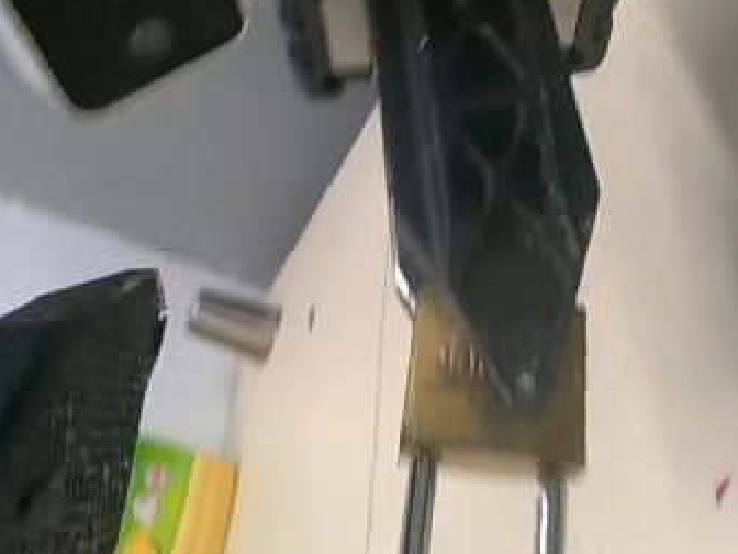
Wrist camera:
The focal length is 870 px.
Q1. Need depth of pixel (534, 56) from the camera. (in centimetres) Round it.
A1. 12 centimetres

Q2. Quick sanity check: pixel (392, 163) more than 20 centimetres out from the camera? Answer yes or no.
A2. no

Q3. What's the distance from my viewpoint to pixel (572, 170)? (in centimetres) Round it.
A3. 12 centimetres

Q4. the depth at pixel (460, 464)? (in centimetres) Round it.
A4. 11 centimetres

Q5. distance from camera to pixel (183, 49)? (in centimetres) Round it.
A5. 16 centimetres

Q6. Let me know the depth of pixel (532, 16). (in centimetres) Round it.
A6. 13 centimetres

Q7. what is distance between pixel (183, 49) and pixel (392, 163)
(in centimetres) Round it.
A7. 6 centimetres

